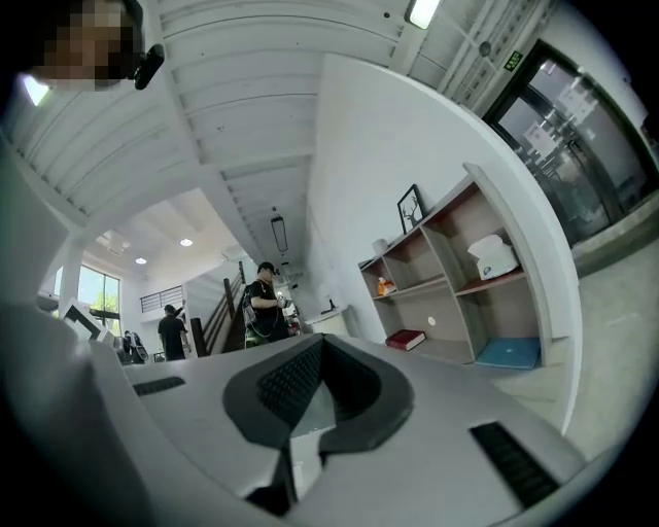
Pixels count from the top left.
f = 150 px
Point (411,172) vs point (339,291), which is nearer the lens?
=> point (411,172)
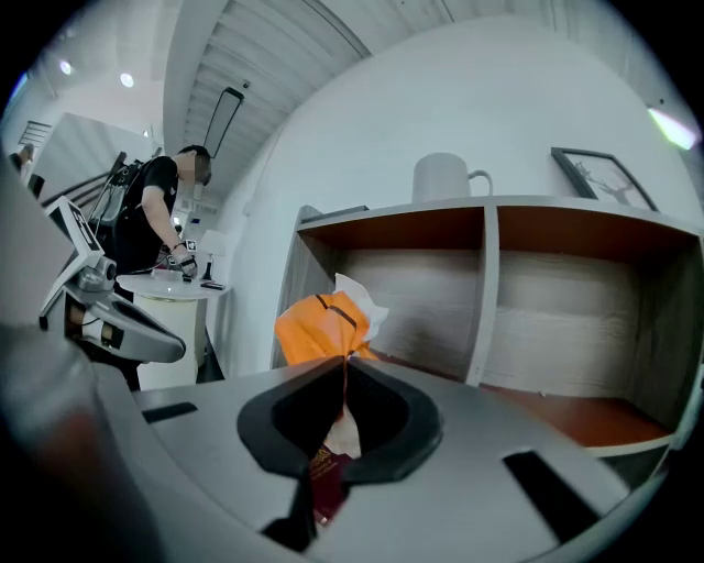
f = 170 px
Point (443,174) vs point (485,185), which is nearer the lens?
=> point (443,174)
